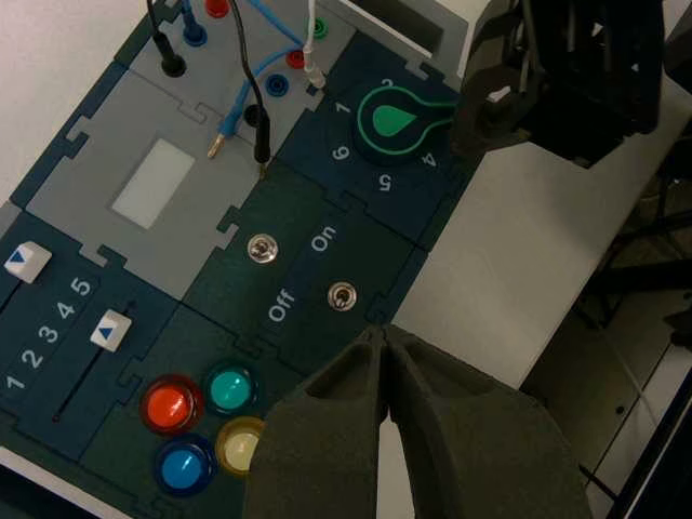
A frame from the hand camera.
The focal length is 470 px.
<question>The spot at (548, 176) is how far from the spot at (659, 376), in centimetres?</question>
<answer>24.7 centimetres</answer>
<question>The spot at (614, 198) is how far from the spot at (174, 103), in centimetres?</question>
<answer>35.7 centimetres</answer>
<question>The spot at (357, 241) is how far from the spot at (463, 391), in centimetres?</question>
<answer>19.2 centimetres</answer>
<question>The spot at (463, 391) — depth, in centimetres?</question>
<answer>9.2 centimetres</answer>
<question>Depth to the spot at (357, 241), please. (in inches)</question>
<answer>11.0 inches</answer>
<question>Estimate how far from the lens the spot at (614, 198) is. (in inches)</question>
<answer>15.7 inches</answer>
